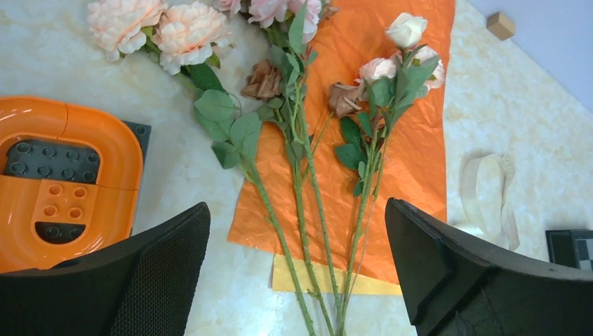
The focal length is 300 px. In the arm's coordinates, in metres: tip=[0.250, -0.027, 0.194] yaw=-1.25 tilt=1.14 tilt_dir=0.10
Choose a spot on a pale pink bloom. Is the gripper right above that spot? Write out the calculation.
Pale pink bloom: pixel (192, 29)
Going straight down, the gripper lands at: (223, 222)
Error right in the image ≈ -0.052 m
Error up in the image ≈ 0.165 m
Image right, in the arm's axes = (cos(yaw), sin(yaw)) = (cos(-1.25), sin(-1.25)) = (0.315, -0.949)
Image up, in the arm's axes = (-sin(yaw), cos(yaw)) = (0.949, 0.315)
Move = error right × image right + error up × image up = -0.052 × (0.315, -0.949) + 0.165 × (0.949, 0.315) = (0.140, 0.101) m
New position = tip + move = (0.250, -0.027) + (0.140, 0.101) = (0.390, 0.074) m
Length of the move = √(0.140² + 0.101²) = 0.173 m
Lined up (within 0.02 m)? 0.173 ≥ 0.02, so no
